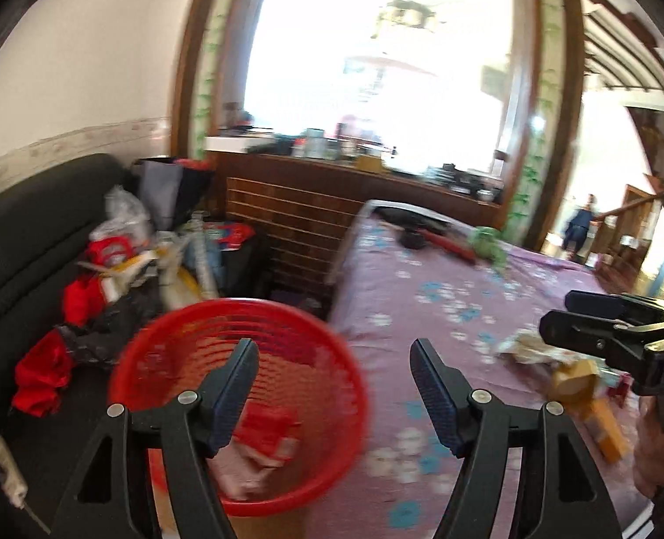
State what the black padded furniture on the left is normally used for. Sitting on
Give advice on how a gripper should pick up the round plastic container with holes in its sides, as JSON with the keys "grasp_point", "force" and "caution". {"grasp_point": "the rim", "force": "gentle but firm", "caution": "keep it level so the items inside don't fall out"}
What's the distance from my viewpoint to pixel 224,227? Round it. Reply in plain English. Somewhere near 97 cm.
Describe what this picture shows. Black gripper jaws are held in front of a red plastic basket with a few items in it, between a cluttered black sofa and a table with a floral purple cover, with a large wood-framed opening behind them.
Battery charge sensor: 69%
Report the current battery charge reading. The battery charge is at 69%.
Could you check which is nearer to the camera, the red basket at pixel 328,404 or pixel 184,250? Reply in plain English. The red basket at pixel 328,404 is closer to the camera.
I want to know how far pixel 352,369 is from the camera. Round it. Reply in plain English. Its depth is about 22 cm.
